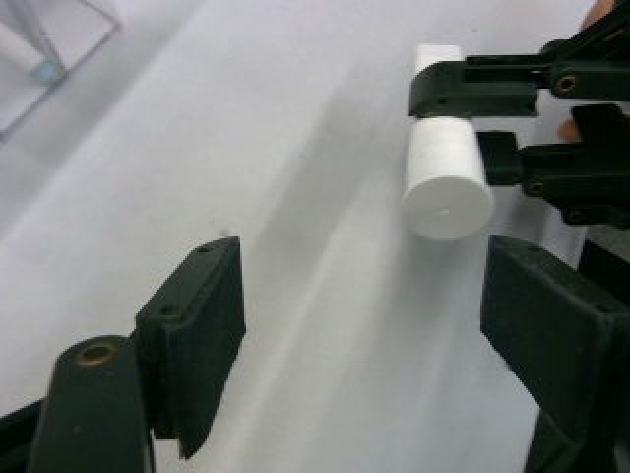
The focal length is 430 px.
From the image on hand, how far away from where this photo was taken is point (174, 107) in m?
0.210

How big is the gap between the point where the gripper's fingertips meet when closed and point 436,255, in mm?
98

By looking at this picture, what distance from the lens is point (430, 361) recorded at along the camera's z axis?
0.182m

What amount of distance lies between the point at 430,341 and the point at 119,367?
5.85 inches

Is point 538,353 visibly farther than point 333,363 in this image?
No

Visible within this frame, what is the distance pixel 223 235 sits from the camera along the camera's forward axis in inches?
7.49

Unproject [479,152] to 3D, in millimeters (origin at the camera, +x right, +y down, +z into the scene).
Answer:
(56, -28, 143)

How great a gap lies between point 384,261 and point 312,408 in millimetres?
71

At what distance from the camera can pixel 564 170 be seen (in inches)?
5.92

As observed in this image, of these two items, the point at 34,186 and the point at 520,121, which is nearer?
the point at 34,186

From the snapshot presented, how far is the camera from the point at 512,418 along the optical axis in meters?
0.179

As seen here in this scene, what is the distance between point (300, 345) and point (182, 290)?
0.351 ft

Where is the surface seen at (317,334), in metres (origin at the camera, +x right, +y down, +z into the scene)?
(0.001, 0.041, 0.180)

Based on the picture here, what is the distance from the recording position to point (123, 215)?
7.36 inches

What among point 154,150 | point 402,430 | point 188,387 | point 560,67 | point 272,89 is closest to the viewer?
point 188,387

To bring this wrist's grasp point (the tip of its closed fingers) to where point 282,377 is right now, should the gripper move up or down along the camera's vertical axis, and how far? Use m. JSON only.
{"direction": "down", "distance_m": 0.049}

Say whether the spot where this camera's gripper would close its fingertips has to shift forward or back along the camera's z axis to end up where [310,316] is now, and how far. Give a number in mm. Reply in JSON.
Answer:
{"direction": "forward", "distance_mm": 69}

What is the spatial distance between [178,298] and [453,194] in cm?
9.5

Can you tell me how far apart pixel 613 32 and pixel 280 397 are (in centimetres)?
16.7

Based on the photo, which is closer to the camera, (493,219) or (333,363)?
(333,363)

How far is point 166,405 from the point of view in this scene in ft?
0.228

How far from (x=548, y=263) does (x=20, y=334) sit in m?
0.181

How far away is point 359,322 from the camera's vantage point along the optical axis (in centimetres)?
18.4

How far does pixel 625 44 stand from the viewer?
121mm

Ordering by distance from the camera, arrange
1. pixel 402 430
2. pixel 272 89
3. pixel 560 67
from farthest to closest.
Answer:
pixel 272 89, pixel 402 430, pixel 560 67

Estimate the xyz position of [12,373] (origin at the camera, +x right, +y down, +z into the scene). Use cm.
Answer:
(-11.1, 5.0, 16.0)

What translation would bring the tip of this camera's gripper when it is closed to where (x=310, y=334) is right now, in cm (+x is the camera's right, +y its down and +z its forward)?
(-1.6, 3.3, 6.7)
